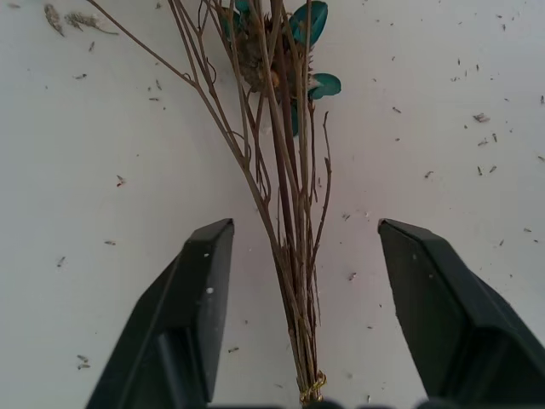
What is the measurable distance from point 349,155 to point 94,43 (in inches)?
4.57

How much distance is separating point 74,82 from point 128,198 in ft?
0.177

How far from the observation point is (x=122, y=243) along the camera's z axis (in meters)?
0.130

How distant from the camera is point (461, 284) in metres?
0.068

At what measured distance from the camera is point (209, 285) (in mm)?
72

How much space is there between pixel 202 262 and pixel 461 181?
0.414 ft

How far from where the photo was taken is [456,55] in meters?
0.154

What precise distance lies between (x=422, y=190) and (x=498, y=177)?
0.038 metres

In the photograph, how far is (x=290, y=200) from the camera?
0.407 ft

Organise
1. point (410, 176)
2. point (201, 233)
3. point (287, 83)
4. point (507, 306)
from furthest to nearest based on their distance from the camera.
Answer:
point (410, 176)
point (287, 83)
point (201, 233)
point (507, 306)

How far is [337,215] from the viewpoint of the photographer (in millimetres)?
135

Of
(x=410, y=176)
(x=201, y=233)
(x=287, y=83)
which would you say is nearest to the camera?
(x=201, y=233)

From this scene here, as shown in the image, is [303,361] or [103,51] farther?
[103,51]

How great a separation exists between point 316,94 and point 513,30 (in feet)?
0.356

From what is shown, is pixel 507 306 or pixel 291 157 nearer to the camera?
pixel 507 306

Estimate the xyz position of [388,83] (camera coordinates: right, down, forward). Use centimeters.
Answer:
(5.1, -5.5, 14.8)

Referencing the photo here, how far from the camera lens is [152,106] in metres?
0.137

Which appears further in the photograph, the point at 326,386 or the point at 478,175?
the point at 478,175

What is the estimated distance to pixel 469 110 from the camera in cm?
15.3

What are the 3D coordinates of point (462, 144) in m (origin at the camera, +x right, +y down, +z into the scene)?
(0.086, -0.028, 0.151)

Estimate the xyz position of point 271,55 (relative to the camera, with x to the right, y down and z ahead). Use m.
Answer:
(-0.001, -0.053, 0.117)

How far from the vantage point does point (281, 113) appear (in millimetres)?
120

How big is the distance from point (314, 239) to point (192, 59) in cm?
8.9
